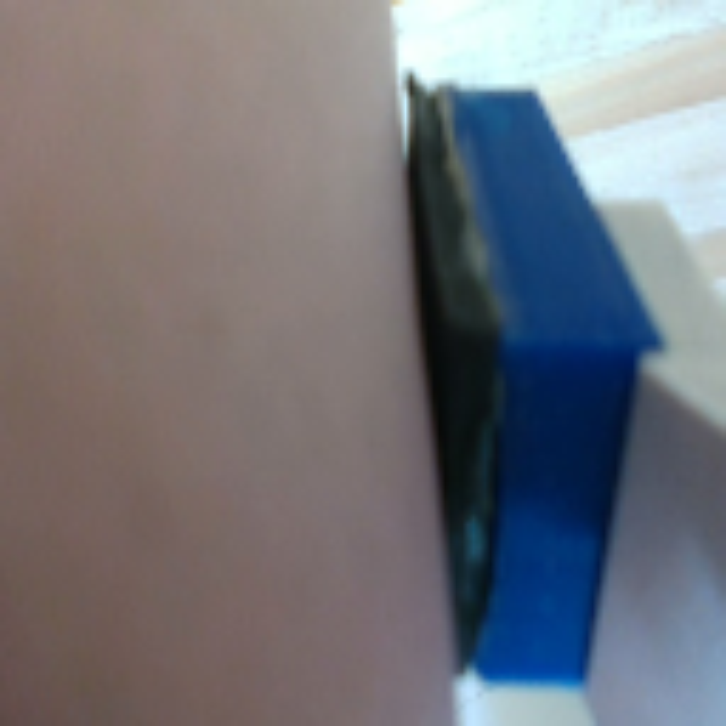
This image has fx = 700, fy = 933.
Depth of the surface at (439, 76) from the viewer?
Around 0.380m.

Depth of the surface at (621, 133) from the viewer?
Around 0.400m.

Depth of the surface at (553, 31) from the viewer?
Around 0.373m.

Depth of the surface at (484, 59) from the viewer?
Around 0.377m.

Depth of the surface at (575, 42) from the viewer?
Around 0.376m.

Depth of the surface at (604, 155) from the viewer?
Around 0.405m.

